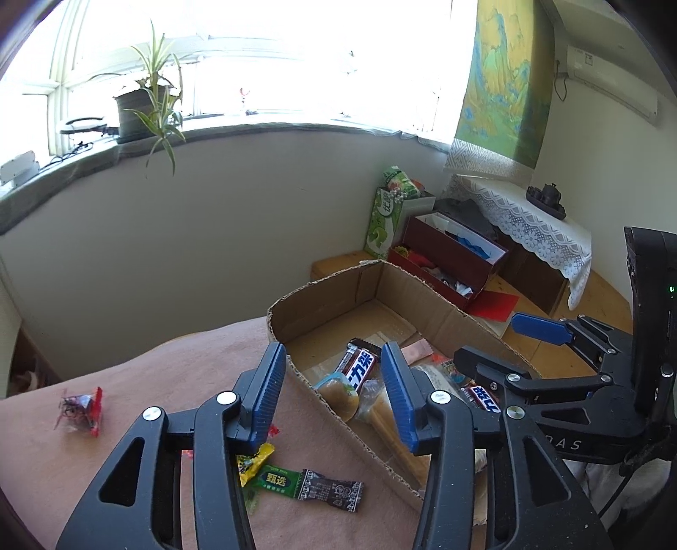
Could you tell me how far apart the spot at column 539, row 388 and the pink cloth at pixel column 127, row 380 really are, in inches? roughly 13.5 inches
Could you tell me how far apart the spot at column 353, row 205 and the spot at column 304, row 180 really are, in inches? roughly 8.3 inches
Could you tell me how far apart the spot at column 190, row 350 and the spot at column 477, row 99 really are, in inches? roughly 48.7 inches
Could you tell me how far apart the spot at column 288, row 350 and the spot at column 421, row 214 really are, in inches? roughly 28.6 inches
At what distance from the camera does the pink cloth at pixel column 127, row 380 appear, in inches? roughly 7.8 inches
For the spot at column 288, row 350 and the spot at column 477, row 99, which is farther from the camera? the spot at column 477, row 99
